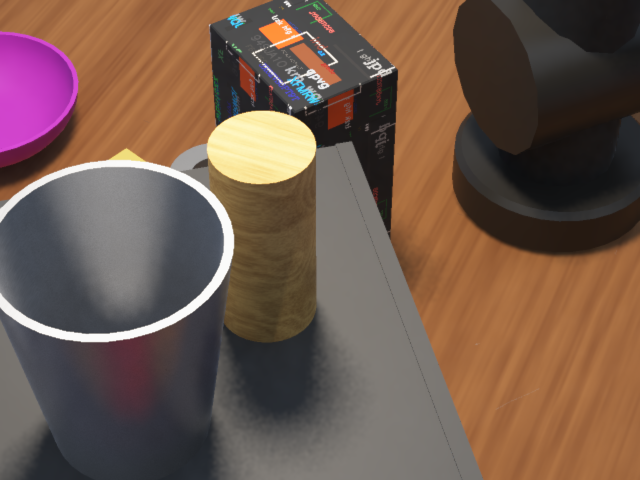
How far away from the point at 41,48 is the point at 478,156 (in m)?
0.312

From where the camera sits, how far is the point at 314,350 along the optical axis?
587mm

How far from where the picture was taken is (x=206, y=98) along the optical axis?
1.049 meters

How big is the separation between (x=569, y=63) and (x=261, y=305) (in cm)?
34.7

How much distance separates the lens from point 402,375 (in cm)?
57.8

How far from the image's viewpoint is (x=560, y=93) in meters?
0.857

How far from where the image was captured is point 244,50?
2.696 ft

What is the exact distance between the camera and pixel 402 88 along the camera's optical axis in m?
1.057

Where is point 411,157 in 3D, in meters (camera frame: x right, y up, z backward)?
(0.061, 0.055, -1.007)

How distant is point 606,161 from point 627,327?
0.353 ft

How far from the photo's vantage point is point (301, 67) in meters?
0.812

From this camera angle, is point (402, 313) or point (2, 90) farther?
point (2, 90)

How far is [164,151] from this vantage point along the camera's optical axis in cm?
101.1

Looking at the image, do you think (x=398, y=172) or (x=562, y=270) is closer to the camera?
(x=562, y=270)

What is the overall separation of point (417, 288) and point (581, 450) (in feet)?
0.488

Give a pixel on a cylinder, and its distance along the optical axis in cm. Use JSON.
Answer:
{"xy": [267, 221], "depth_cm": 54.3}

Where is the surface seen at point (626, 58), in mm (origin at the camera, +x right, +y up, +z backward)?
(176, 104, -867)

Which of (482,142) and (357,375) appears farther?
(482,142)
